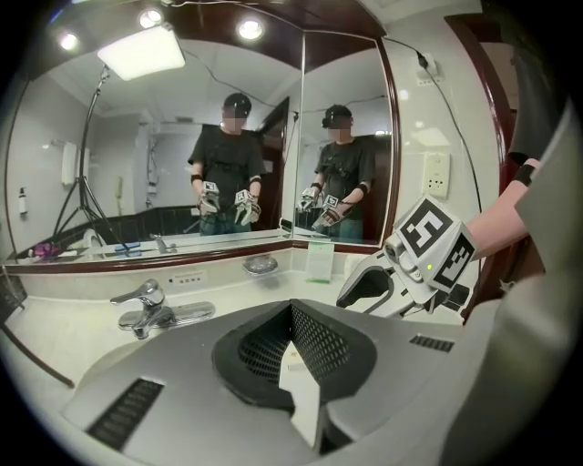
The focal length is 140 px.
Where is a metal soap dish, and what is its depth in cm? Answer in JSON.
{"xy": [260, 265], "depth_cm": 41.7}
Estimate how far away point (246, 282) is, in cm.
45.0
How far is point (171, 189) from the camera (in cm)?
180.2
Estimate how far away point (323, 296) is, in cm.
40.5
